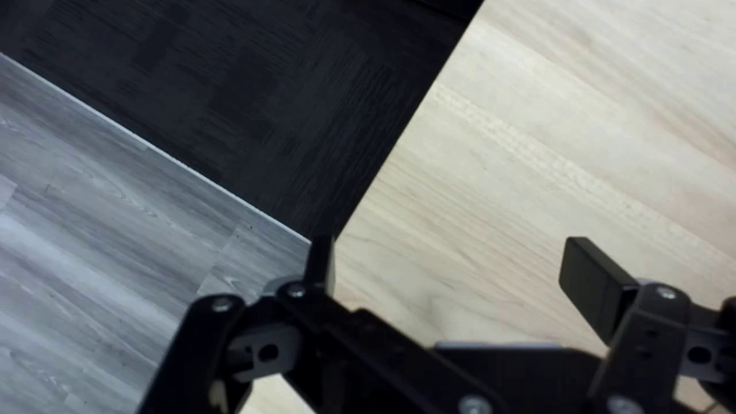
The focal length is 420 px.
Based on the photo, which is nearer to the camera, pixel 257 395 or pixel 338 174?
pixel 257 395

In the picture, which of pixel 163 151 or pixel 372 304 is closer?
pixel 372 304

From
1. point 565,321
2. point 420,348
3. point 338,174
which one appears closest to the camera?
point 420,348

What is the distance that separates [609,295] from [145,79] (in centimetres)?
124.4

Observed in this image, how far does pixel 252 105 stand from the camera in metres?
1.114

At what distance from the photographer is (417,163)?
9.28 inches

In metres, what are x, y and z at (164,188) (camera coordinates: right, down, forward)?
(-0.544, -0.053, 1.115)

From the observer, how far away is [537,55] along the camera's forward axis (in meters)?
0.235

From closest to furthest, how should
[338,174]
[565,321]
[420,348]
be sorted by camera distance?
[420,348] < [565,321] < [338,174]

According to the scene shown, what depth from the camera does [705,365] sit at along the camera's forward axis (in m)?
0.113

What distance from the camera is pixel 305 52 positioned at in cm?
111.7

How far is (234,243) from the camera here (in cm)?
111.6

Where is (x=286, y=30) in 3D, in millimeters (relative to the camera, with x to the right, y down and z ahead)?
(-223, -470, 1117)

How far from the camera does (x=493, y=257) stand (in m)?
0.235

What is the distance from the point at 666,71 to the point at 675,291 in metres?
0.175

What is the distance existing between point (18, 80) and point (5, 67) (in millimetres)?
48

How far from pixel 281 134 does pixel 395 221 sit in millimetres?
935

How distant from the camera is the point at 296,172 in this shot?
43.81 inches

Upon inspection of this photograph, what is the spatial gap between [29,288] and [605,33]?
1.399m

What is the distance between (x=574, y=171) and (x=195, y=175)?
105.4 centimetres

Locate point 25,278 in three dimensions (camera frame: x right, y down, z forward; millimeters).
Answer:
(-917, 187, 1121)

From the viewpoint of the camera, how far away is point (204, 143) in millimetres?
1114
